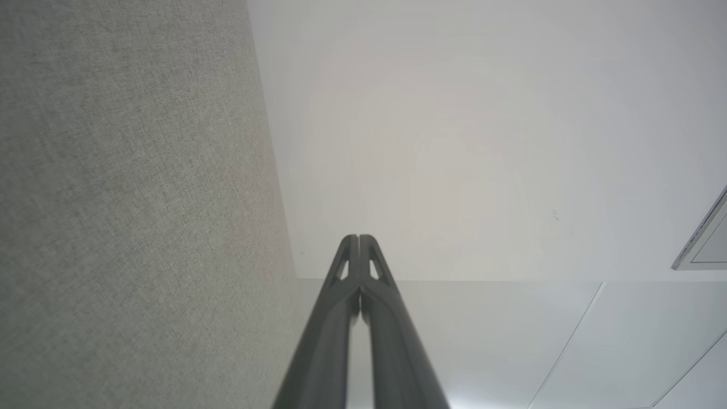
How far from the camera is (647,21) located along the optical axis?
42.7cm

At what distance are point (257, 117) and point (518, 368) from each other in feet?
4.077

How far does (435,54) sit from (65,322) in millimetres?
580

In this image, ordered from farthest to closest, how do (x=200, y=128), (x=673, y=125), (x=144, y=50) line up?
(x=673, y=125) > (x=200, y=128) > (x=144, y=50)

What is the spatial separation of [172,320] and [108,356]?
0.044m

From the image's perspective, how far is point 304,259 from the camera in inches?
31.88

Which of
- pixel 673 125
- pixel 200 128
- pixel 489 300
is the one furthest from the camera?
pixel 489 300

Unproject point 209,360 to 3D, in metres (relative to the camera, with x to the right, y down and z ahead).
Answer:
(-0.128, 0.138, 0.224)

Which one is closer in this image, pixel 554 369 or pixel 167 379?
pixel 167 379

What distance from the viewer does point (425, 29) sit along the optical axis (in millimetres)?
505

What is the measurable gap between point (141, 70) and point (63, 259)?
0.361 ft

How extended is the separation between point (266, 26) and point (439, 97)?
0.367 meters

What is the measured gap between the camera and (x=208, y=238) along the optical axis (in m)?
0.220

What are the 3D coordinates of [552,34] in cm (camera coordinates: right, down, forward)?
(31.3, -26.3, 44.7)

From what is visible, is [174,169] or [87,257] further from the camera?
[174,169]

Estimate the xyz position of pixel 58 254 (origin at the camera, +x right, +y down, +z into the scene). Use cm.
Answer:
(-13.3, 2.7, 11.4)

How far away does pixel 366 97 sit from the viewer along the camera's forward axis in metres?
0.587

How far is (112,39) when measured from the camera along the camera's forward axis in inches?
5.44

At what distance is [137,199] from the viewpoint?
155mm

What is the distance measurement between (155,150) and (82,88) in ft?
0.165

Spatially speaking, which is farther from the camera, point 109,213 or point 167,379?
point 167,379

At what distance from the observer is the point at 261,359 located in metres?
0.330

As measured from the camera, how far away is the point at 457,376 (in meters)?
1.058
